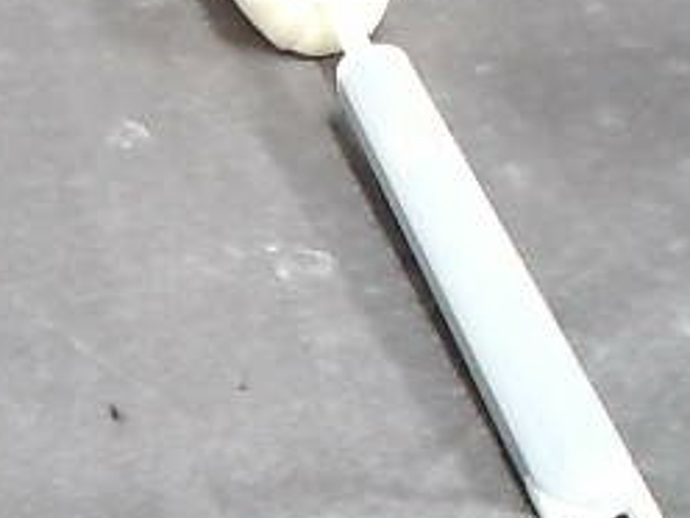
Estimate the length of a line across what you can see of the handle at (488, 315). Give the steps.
Physical span ≈ 1.9 cm
Opposite edges: (455, 332), (538, 291)
Apparent span = √((538 − 455)² + (332 − 291)²) = 93 px
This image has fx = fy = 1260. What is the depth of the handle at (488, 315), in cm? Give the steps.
Distance from the camera = focal length × physical span ÷ apparent span = 1260 × 1.9 ÷ 93 = 25.7 cm
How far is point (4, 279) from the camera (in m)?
0.301
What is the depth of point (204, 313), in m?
0.290
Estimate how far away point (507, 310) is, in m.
0.263
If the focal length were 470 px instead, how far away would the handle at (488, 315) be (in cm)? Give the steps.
Distance from the camera = focal length × physical span ÷ apparent span = 470 × 1.9 ÷ 93 = 9.6 cm
